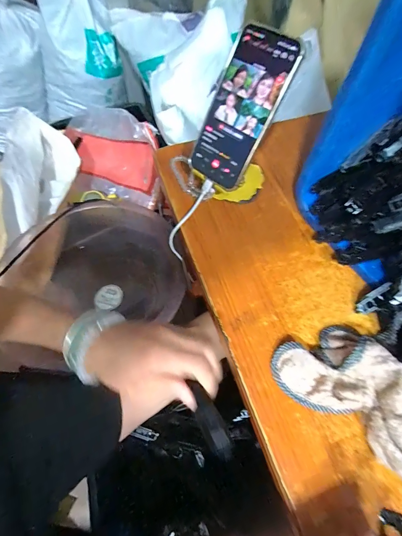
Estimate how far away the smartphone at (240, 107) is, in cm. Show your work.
Edges: (277, 31), (206, 177)
Actual span parallel to the image plane ≈ 19.9 cm
Span in pixels = √((277 - 206)² + (177 - 31)²) = 162 px
Focal length ≈ 270 px
Distance from the camera = focal length · actual span / span in pixels = 270 · 19.9 / 162 = 33.2 cm
